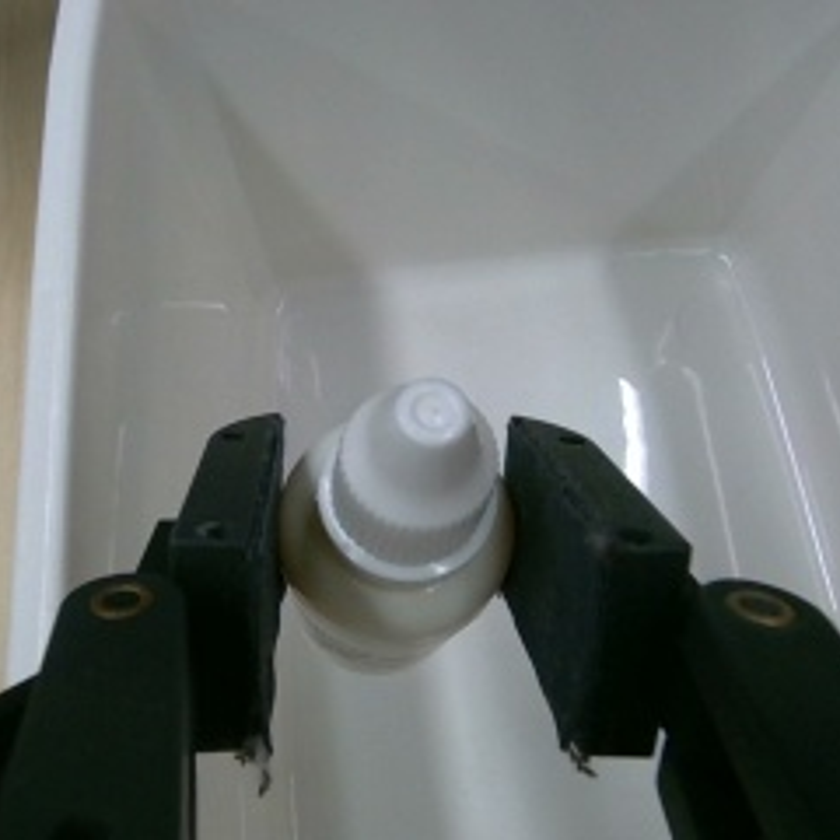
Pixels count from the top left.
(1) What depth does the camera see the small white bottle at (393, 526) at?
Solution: 8.2 centimeters from the camera.
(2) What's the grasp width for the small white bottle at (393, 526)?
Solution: Maybe 3.0 centimeters.
